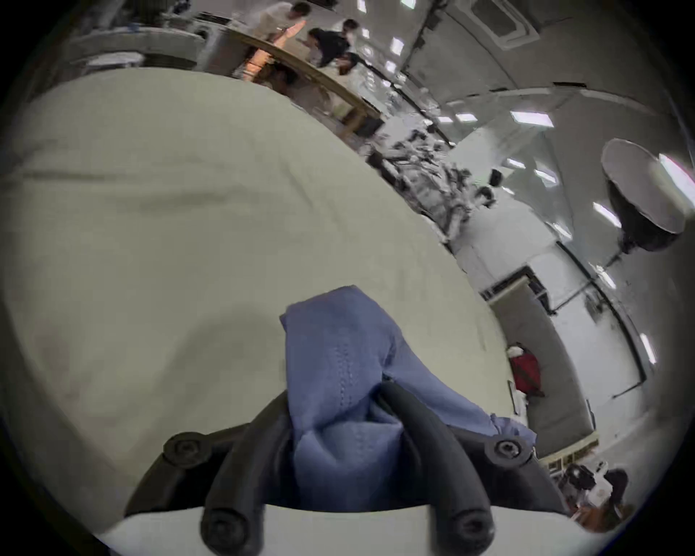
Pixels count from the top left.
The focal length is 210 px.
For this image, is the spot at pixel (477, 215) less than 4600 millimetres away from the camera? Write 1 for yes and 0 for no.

1

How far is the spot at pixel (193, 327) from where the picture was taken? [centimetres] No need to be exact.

11

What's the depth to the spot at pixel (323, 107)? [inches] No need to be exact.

70

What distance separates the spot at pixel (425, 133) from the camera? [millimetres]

2877

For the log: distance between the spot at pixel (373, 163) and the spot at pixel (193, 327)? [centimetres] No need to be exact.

388

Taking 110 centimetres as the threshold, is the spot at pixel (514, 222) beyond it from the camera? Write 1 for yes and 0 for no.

1

